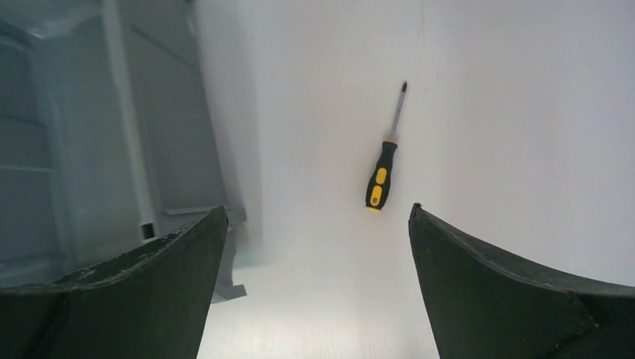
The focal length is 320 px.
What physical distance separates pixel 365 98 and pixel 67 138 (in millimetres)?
443

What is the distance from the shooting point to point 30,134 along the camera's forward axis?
451mm

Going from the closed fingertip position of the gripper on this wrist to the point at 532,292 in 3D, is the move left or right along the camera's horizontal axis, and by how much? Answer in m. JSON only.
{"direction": "right", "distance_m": 0.044}

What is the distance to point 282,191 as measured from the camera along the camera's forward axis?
1.353 ft

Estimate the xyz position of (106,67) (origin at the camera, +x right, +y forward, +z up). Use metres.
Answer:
(-0.314, 0.469, 0.165)

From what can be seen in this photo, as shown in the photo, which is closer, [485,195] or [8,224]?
[485,195]

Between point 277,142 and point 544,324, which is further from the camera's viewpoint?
point 277,142

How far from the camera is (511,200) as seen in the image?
0.361 meters

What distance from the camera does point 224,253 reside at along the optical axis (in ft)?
1.190

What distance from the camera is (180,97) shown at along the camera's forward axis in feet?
1.178

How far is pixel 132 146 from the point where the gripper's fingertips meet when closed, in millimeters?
201

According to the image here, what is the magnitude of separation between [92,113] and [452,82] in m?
0.500

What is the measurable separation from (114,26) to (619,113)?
50.9 cm

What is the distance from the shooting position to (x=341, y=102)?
0.402m

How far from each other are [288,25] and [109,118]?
0.954ft

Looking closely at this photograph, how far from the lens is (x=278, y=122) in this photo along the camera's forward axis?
417 millimetres

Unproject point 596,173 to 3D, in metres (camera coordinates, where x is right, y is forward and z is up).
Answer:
(0.299, 0.345, 0.006)

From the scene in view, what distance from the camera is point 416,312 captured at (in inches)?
14.75

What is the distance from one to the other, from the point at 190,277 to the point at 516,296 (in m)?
0.094

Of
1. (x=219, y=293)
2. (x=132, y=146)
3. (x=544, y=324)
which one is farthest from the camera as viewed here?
(x=219, y=293)

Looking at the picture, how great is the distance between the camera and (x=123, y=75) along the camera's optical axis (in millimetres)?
272

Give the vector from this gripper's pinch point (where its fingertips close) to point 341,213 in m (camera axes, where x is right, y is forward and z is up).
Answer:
(0.028, 0.247, -0.025)

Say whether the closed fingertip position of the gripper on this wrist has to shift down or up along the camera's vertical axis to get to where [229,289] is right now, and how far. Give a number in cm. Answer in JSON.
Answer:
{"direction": "down", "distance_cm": 10.1}

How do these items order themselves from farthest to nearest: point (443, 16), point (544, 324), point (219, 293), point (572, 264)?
point (443, 16)
point (572, 264)
point (219, 293)
point (544, 324)

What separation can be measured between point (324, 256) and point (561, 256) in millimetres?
264

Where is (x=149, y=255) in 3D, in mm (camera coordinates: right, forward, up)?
(-48, 90, -21)

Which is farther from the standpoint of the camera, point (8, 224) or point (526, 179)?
point (8, 224)
